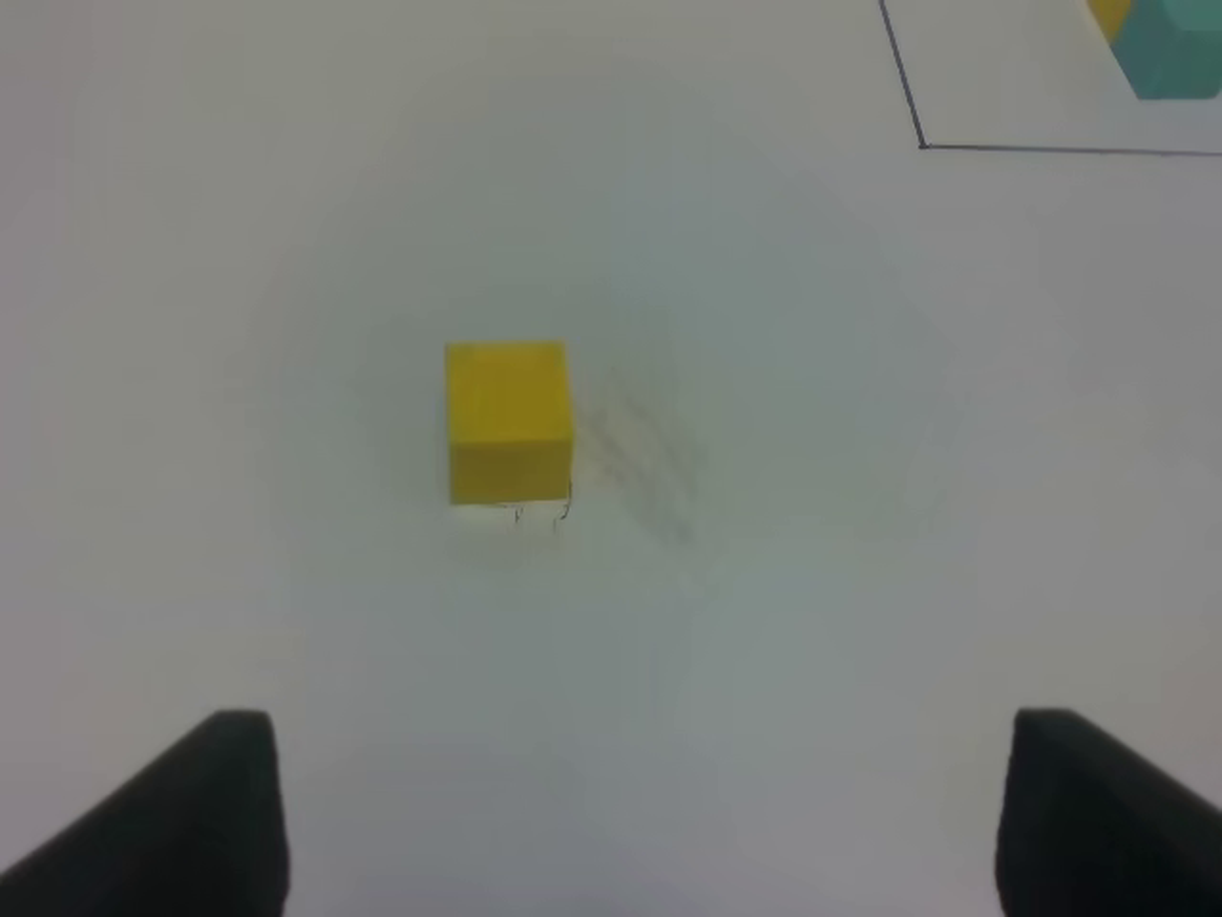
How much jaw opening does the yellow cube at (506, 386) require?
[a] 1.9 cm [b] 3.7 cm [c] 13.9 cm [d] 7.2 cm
[b] 3.7 cm
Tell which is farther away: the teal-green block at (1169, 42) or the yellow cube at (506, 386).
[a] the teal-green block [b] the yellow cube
[a] the teal-green block
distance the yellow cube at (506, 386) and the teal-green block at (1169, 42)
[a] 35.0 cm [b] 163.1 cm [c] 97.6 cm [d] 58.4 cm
[a] 35.0 cm
